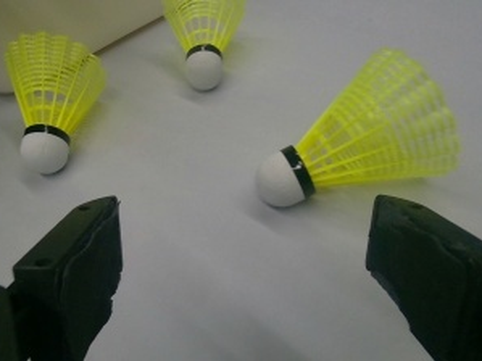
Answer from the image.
Prompt: Tell me if the yellow plastic shuttlecock at (57, 73) would slide into a 2.6 centimeters opening without touching the sides.
Response: No

Prompt: What's the z-distance of the yellow plastic shuttlecock at (57, 73) from the camera?
Response: The depth is 21.2 centimeters.

